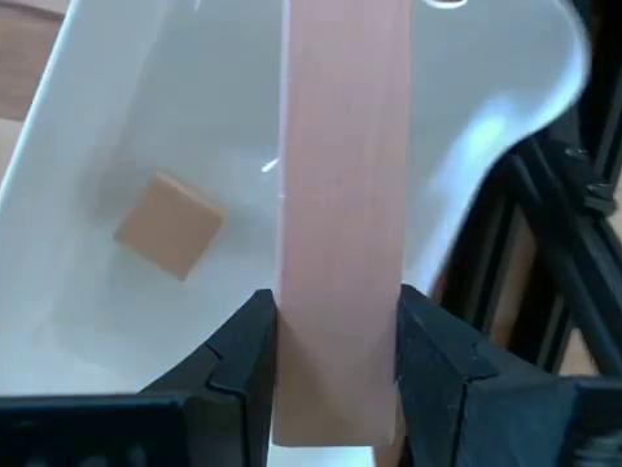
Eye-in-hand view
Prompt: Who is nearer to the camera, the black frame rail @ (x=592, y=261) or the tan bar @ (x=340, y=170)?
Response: The tan bar sits closer.

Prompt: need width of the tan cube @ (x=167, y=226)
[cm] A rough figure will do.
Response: 3 cm

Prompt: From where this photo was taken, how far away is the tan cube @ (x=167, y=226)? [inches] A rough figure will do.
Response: That's 6 in.

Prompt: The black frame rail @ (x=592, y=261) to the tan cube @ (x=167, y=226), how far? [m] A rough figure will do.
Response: Estimated: 0.16 m.

